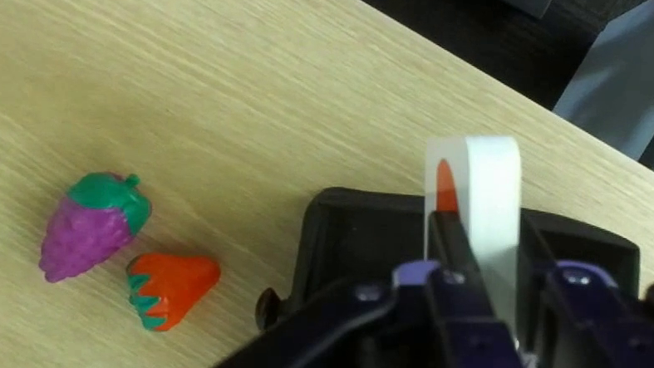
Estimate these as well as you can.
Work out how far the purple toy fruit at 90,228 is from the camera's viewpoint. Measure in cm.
32.5
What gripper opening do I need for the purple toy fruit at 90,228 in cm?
4.3
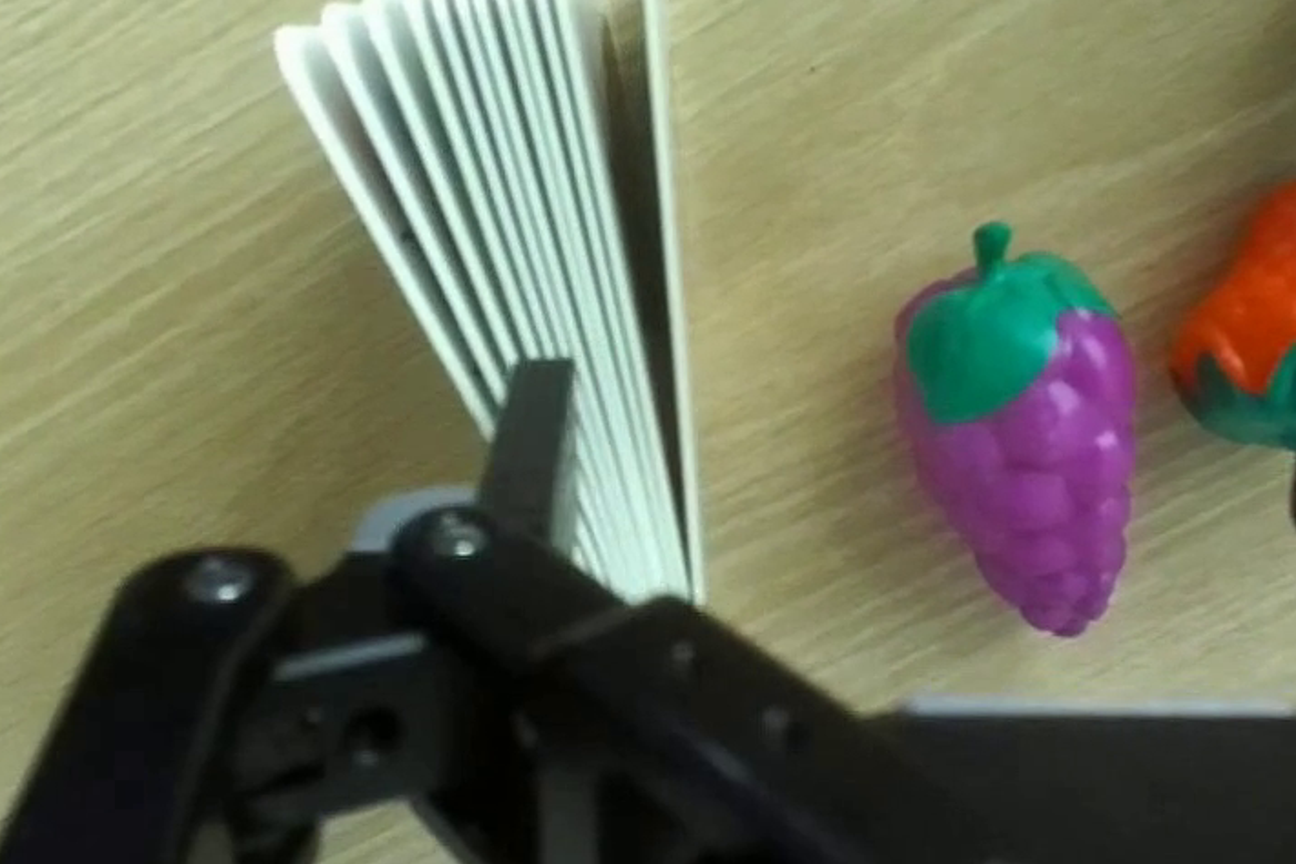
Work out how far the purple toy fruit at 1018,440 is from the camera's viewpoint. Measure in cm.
22.8
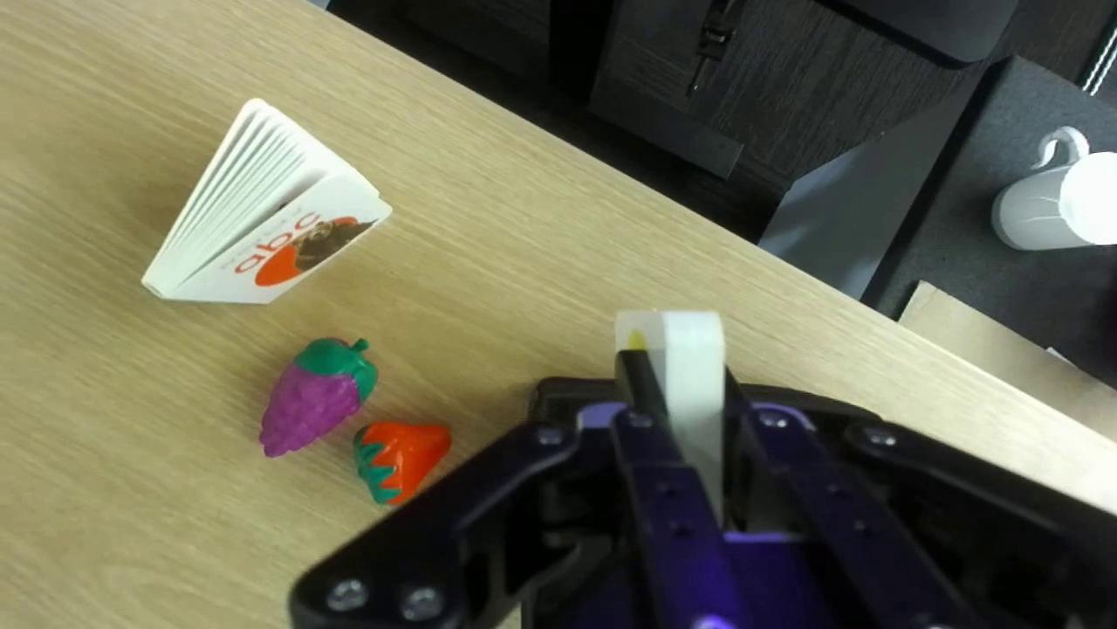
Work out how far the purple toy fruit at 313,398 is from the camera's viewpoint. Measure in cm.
32.1
